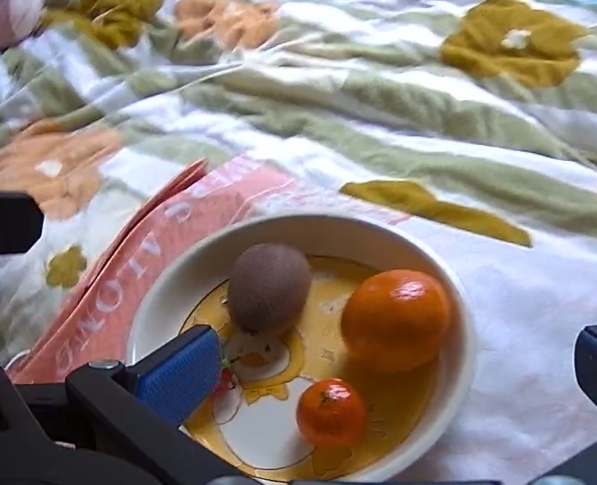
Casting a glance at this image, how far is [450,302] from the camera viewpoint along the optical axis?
31.2 cm

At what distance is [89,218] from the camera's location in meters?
0.760

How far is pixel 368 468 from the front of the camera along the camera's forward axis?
0.260 m

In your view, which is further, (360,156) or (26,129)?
(26,129)

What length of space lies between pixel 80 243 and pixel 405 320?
564 mm

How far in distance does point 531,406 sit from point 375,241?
0.145m

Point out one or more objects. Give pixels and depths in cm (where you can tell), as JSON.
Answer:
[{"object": "cream plate", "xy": [452, 374], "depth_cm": 28.5}, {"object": "kiwi", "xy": [267, 288], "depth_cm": 32.4}, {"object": "pink printed towel", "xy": [141, 285]}, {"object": "small mandarin", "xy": [331, 411], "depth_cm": 26.9}]

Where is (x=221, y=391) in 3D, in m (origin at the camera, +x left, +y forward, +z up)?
(0.047, 0.318, -0.088)

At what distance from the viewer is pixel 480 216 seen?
0.647 m

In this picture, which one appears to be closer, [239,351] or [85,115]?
[239,351]

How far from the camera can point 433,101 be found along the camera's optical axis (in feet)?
2.650

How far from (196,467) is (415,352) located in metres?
0.231

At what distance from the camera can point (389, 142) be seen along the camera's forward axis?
79.0cm

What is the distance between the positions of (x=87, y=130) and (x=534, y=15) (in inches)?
32.79

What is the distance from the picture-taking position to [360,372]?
317 millimetres

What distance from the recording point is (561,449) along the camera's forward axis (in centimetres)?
26.6

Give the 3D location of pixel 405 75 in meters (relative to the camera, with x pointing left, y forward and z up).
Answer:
(-0.171, 0.866, 0.274)

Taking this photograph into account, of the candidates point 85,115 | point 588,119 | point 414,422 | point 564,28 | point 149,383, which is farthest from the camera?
point 85,115
